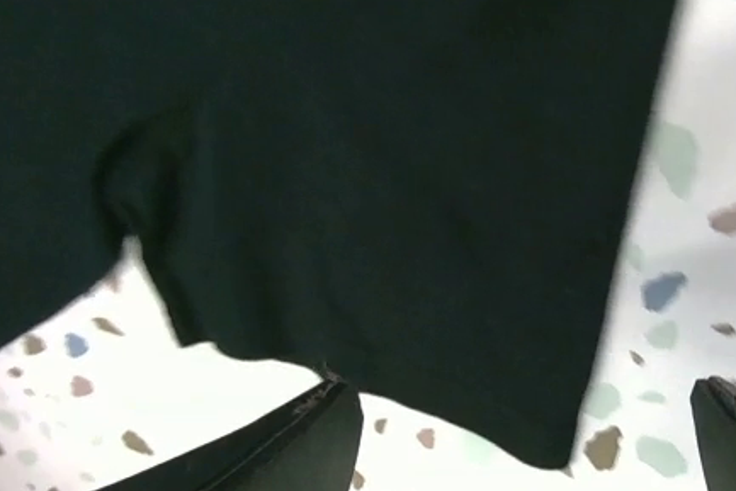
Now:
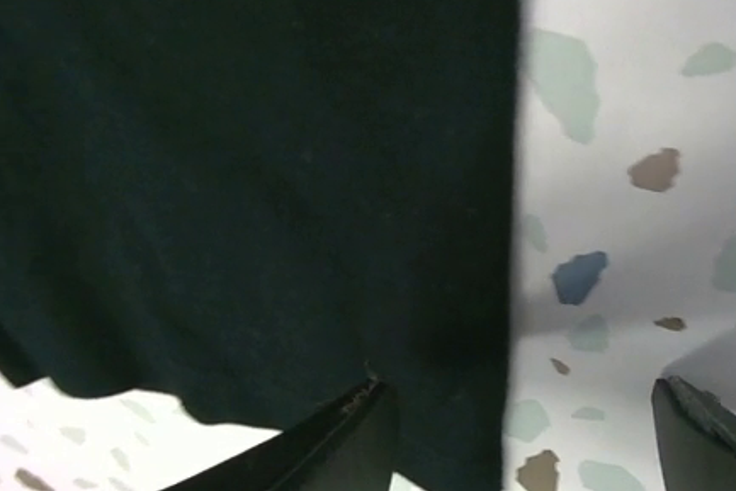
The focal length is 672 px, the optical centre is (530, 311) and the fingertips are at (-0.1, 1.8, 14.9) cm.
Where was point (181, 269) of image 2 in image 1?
[351, 261]
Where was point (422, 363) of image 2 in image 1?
[534, 347]
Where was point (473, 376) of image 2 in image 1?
[572, 360]
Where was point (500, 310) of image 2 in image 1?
[600, 311]
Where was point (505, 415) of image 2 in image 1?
[585, 395]
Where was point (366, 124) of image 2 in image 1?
[529, 170]
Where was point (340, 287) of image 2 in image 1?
[479, 285]
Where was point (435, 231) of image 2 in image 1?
[564, 249]
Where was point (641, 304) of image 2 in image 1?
[705, 314]
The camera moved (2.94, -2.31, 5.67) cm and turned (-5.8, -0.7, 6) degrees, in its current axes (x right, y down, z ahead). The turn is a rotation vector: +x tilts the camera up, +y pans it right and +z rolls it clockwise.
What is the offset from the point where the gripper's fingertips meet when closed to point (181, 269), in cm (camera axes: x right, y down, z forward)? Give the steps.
Match in image 1: (351, 261)
Lens distortion: small
Without the rotation = (351, 261) rotated by (5.8, 0.7, -6) degrees = (350, 211)
Disparity in x = 350 - 181 = 169 px
Pixels from centre = 350 - 530 = -180 px
Depth = (focal length * move right - pixels from centre * move ahead) / disparity = (672 * 2.94 - (-180) * 5.67) / 169 = (1975.68 - (-1020.6)) / 169 = 2996.28 / 169 = 17.7 cm
Right of the camera ~ -9.3 cm
Down from the camera ~ -1.1 cm
From the fingertips = (right, down, depth) - fingertips = (-9.3, -1.1, 17.7) - (-0.1, 1.8, 14.9) = (-9.2, -2.9, 2.8) cm
Between the fingers? no
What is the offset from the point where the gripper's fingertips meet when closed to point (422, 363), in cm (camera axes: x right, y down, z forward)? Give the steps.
Match in image 1: (534, 347)
Lens distortion: small
Without the rotation = (534, 347) rotated by (5.8, 0.7, -6) degrees = (542, 278)
Disparity in x = 542 - 422 = 120 px
Pixels from centre = 542 - 530 = 12 px
Depth = (focal length * move right - pixels from centre * move ahead) / disparity = (672 * 2.94 - 12 * 5.67) / 120 = (1975.68 - 68.04) / 120 = 1907.64 / 120 = 15.9 cm
Right of the camera = (x - centre x) * depth / focal length = (422 - 530) * 15.9 / 672 = -2.6 cm
Down from the camera = (y - centre y) * depth / focal length = (363 - 311) * 15.9 / 672 = 1.2 cm
From the fingertips = (right, down, depth) - fingertips = (-2.6, 1.2, 15.9) - (-0.1, 1.8, 14.9) = (-2.5, -0.6, 1.0) cm
Between the fingers? maybe
